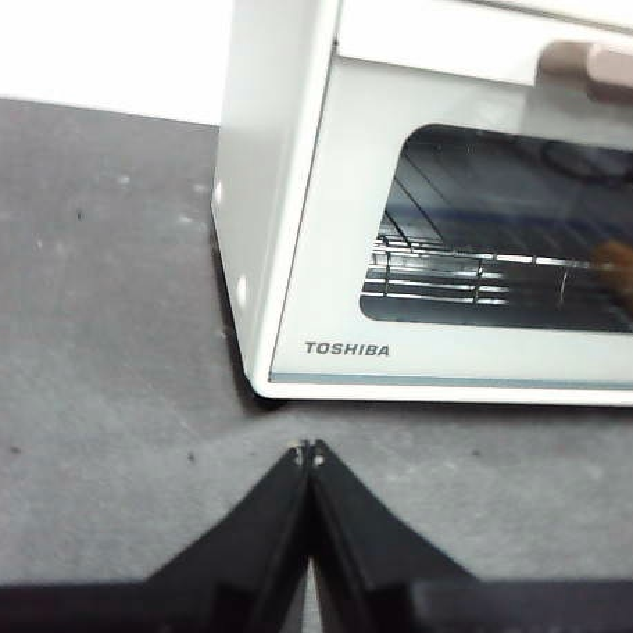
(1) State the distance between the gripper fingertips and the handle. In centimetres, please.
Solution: Approximately 16.7 centimeters.
